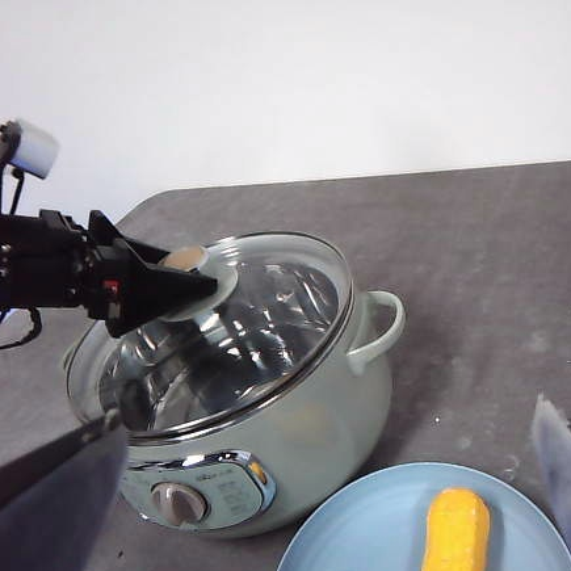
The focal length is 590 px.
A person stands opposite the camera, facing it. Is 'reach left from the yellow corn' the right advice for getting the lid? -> No
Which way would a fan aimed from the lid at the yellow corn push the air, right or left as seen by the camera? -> Right
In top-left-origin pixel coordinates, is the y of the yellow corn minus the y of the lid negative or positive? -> Positive
